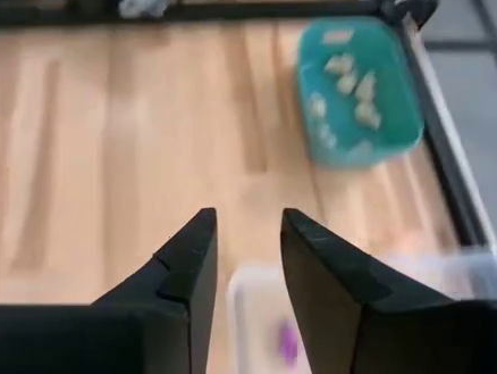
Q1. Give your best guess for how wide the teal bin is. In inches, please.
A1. roughly 4 in

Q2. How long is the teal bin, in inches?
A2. roughly 6 in

